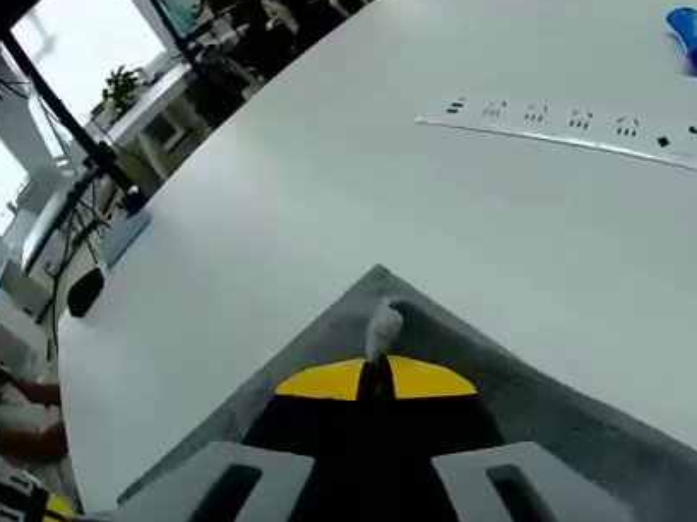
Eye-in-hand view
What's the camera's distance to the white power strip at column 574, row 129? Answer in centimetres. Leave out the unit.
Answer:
23.0
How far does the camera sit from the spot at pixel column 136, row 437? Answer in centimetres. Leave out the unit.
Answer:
27.0
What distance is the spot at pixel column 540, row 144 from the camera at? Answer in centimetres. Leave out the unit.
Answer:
24.2
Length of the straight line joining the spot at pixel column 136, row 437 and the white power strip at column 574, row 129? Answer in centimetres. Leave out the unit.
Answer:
46.6
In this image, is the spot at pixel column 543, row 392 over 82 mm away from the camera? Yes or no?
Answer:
yes
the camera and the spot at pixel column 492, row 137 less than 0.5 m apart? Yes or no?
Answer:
yes
